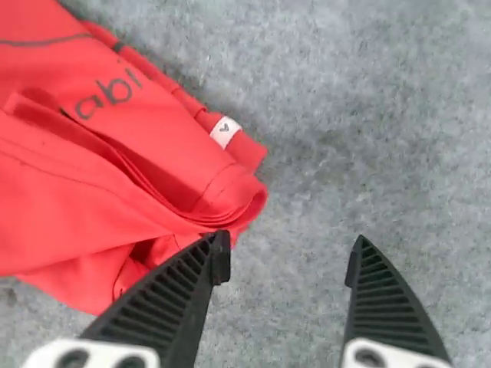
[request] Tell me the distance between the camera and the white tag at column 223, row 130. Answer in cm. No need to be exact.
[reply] The depth is 18 cm.
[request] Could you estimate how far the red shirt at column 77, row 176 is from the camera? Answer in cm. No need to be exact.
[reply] 16 cm from the camera.
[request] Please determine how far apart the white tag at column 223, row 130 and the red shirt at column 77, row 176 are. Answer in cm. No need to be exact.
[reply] About 7 cm apart.
